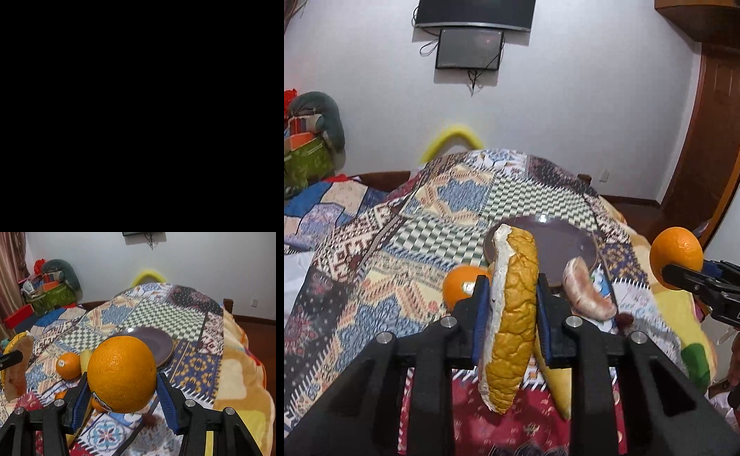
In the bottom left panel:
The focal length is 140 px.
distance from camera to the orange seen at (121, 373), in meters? 0.091 m
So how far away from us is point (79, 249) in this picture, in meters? 1.278 m
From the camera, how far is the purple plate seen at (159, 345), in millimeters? 342 mm
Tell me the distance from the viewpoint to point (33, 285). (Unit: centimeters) 138.1 cm
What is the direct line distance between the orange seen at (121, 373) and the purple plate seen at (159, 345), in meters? 0.259 m
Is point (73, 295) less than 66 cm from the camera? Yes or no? no
